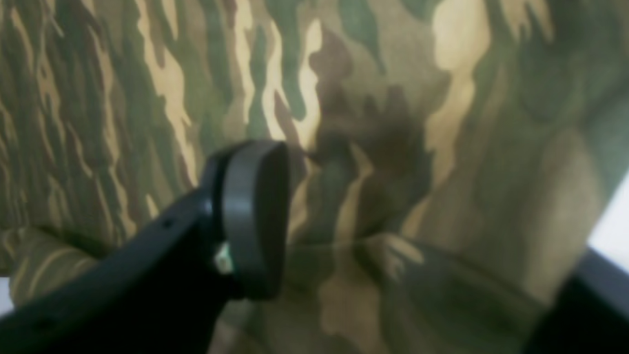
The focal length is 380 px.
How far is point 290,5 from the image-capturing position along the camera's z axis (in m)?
0.132

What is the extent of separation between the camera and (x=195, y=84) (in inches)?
6.71

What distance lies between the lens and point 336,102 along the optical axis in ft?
0.402

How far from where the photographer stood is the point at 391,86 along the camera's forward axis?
4.40 inches

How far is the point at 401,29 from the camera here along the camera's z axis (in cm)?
10.8

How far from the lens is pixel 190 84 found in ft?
0.566

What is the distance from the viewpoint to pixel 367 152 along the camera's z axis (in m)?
0.117

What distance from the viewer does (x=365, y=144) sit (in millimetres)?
117

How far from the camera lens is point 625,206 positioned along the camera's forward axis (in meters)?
0.087
